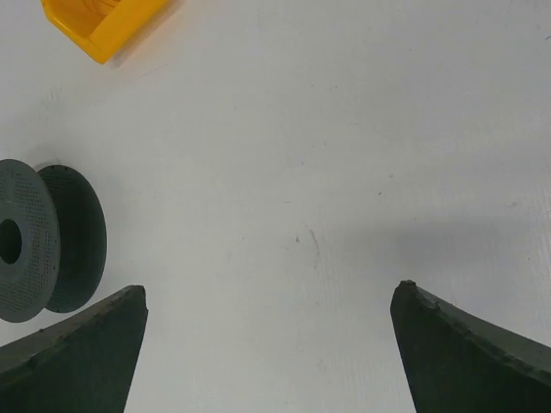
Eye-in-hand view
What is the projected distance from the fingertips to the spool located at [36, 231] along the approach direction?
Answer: 22.6 cm
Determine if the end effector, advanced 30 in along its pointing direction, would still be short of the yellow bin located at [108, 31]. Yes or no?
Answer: no
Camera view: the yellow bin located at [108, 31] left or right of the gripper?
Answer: left
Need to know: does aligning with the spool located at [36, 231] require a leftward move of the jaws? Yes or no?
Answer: yes
